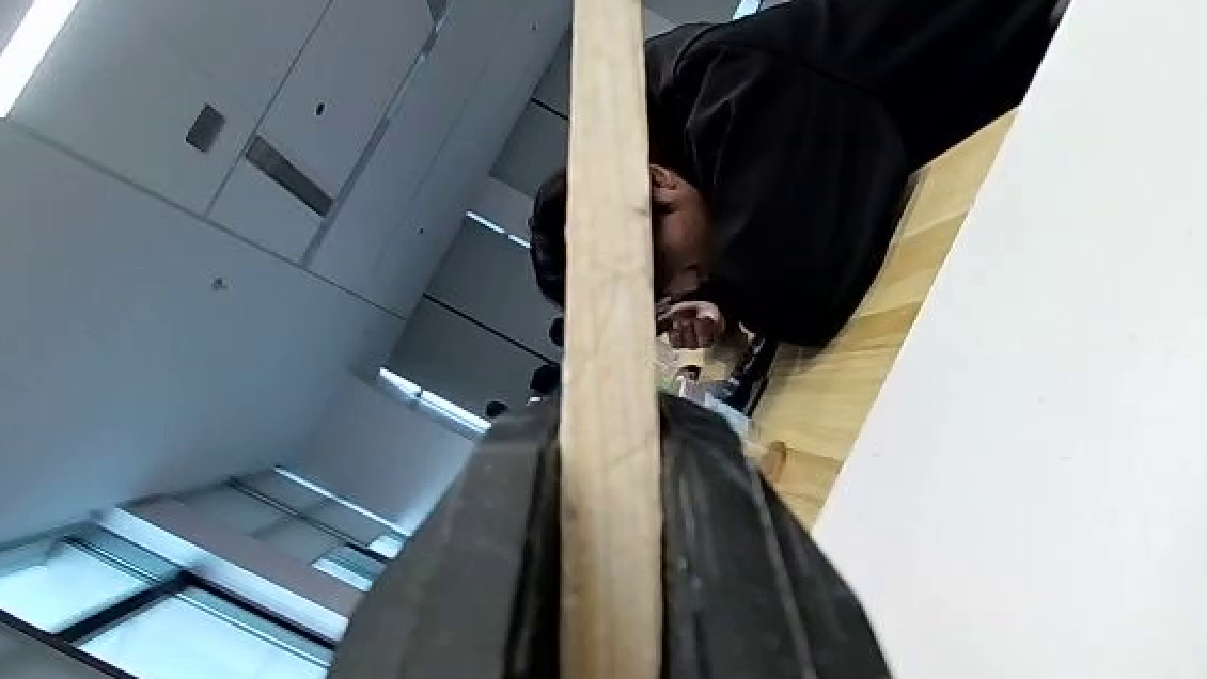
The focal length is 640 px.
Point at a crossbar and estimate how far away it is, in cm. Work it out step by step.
Location: (609, 218)
Endpoints: (565, 280), (653, 279)
Size in the image = √((653 - 565)² + (280 - 279)²) = 88 px
Real size ≈ 1.2 cm
Depth = focal length · real size / size in the image = 640 · 1.2 / 88 = 8.7 cm
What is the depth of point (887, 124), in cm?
65.8
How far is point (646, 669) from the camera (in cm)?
7.0
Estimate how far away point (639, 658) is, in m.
0.071
